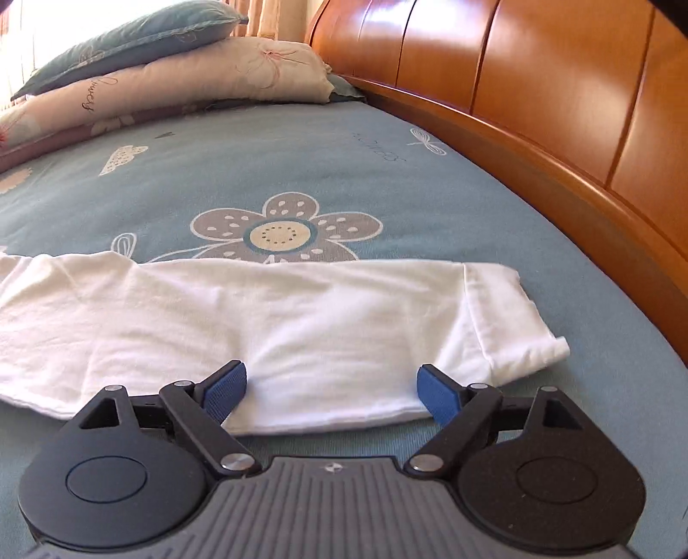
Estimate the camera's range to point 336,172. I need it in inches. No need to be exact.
~13in

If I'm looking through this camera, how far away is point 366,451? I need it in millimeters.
~126mm

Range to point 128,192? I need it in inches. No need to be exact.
~12in

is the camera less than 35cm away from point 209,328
yes

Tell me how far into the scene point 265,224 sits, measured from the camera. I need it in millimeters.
~263mm

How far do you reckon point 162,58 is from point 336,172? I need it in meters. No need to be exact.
~0.66m

